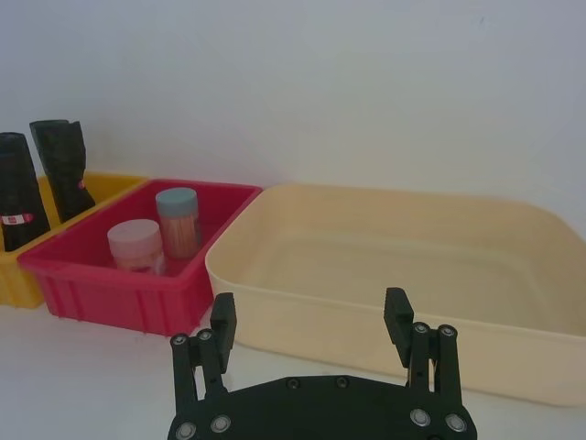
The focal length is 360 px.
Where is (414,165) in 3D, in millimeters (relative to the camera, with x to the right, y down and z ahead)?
(156, -71, 470)

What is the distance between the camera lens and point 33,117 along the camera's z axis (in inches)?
22.73

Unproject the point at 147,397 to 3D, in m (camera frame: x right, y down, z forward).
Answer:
(-0.122, 0.148, 0.297)

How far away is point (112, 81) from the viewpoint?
525mm

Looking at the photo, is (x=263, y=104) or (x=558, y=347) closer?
(x=558, y=347)

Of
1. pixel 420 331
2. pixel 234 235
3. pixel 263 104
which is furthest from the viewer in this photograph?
pixel 263 104

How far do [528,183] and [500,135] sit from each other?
7.5 cm

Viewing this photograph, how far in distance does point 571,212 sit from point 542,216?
64 millimetres

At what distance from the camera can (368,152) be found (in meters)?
0.48

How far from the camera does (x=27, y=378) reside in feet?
1.02

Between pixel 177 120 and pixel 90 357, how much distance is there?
0.34 meters

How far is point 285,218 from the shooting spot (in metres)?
0.51

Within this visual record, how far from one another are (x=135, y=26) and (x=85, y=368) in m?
0.43

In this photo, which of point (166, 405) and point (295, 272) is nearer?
point (166, 405)

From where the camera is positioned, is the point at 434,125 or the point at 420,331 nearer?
the point at 420,331

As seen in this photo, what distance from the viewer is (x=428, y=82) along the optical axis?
0.42m

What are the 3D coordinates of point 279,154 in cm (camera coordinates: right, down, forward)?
(-2.2, -9.4, 51.7)

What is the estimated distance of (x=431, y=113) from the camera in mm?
436

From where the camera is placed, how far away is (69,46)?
511 millimetres

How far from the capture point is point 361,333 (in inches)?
11.49

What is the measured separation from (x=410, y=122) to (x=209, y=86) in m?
0.28

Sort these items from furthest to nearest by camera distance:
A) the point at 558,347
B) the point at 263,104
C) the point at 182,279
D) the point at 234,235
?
the point at 263,104, the point at 234,235, the point at 182,279, the point at 558,347

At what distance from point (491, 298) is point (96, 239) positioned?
465mm
